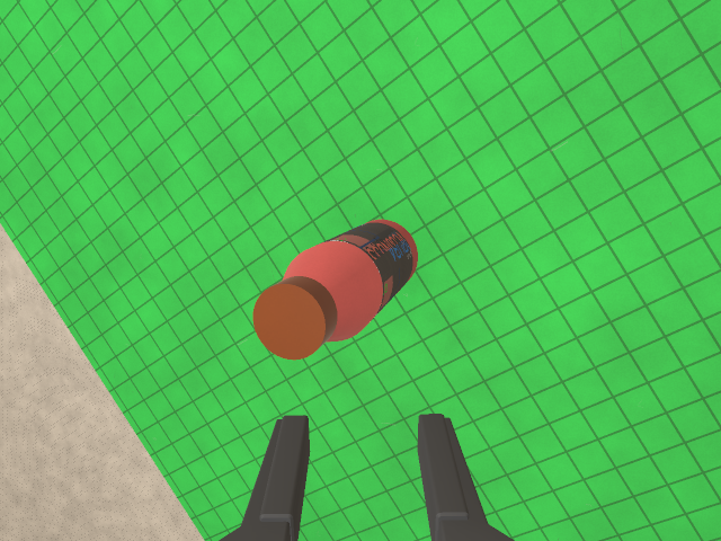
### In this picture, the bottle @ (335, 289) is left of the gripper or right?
Left, that's it.

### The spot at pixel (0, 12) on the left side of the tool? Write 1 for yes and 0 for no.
1

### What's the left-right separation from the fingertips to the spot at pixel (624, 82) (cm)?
Should be 13.2 centimeters right.

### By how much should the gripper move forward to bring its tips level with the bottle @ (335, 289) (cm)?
Around 7.8 centimeters to go.

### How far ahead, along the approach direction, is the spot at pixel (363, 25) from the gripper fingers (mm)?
Still 207 millimeters.

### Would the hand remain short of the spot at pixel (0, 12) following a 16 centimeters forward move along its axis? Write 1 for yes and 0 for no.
1

